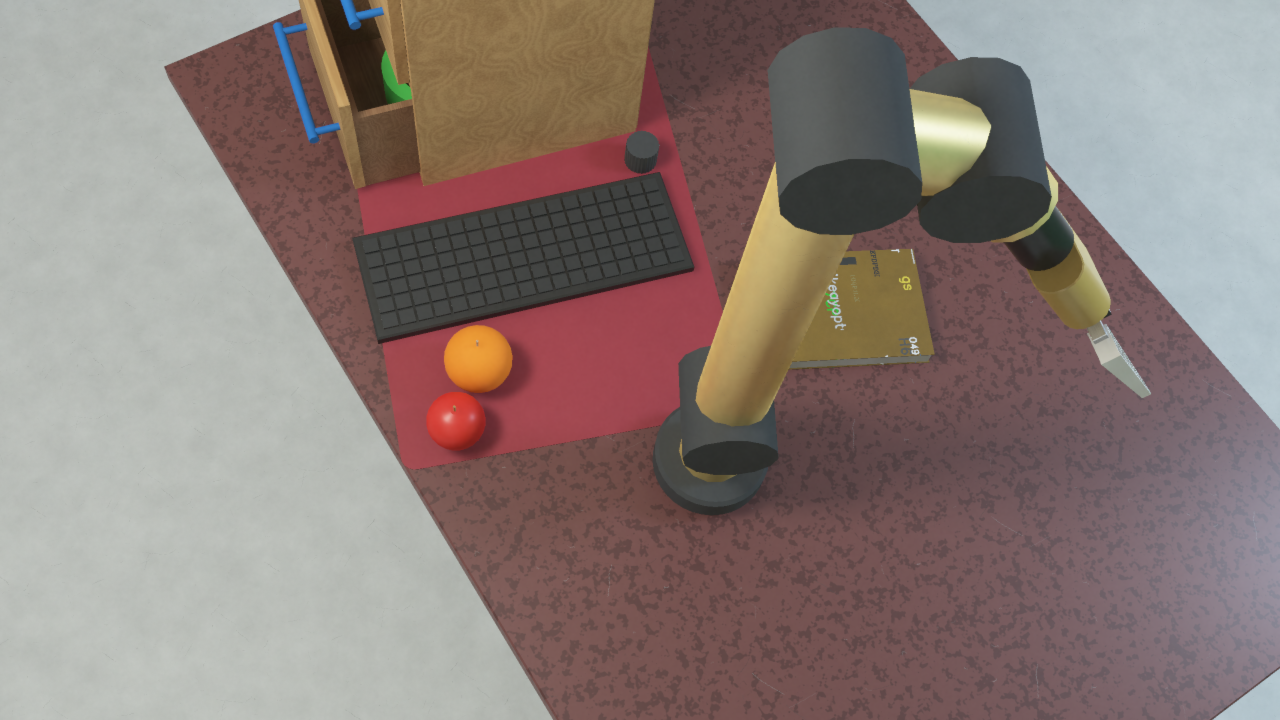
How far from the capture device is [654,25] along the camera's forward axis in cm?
163.9

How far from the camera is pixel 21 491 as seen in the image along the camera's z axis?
7.178ft

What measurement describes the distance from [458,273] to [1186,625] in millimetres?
852

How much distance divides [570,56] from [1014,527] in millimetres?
682

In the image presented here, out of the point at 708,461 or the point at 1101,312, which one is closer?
the point at 1101,312

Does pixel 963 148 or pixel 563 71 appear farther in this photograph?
pixel 563 71

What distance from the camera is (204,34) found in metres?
2.605

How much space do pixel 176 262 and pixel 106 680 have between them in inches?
29.44

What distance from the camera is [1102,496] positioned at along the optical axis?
142.0 cm

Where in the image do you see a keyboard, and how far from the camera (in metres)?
(520, 256), 1.465 metres

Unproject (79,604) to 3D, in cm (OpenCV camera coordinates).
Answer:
(-89.6, 39.1, 211.8)

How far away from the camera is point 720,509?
135.4 cm

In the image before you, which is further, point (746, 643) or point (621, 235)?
point (621, 235)

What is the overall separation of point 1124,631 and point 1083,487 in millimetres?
157

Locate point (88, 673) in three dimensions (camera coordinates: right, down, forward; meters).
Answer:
(-0.863, 0.491, 2.074)

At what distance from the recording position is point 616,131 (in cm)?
155.5

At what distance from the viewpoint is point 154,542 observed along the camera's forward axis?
217.0 centimetres

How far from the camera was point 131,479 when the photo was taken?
221.2 centimetres
